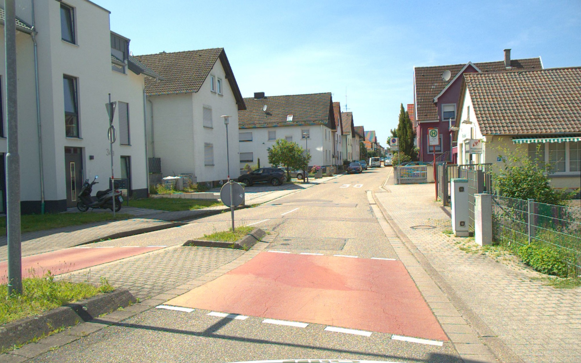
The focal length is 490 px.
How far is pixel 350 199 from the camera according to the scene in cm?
2557

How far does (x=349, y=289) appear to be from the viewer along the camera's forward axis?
6.94 m

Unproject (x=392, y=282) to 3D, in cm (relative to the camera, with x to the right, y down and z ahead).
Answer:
(147, 150, 740)

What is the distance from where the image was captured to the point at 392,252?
401 inches

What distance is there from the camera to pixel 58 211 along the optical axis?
19056mm

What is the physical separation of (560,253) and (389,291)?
3044mm

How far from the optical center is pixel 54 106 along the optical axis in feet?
62.3

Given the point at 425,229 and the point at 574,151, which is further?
the point at 574,151

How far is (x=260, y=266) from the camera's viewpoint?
8.56m

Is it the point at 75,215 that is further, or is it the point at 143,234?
the point at 75,215

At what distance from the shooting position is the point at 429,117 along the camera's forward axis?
45411mm

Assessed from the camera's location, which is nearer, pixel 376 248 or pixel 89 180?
pixel 376 248

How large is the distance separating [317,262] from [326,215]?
871 centimetres

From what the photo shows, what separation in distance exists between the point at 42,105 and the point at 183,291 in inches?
603

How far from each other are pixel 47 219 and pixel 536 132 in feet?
68.6

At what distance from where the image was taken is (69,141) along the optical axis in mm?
19757

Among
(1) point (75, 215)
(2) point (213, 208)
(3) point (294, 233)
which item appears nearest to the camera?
(3) point (294, 233)

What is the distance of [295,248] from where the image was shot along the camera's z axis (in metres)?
10.7

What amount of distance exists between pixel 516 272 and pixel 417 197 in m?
17.7

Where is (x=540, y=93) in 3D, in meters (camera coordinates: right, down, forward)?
(13.04, -4.33, 26.00)

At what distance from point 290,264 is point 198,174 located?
28.2 meters

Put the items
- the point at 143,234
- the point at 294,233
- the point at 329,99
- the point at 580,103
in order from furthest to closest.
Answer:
the point at 329,99 > the point at 580,103 > the point at 143,234 > the point at 294,233

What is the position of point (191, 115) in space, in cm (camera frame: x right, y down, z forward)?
(-758, -438, 3560)
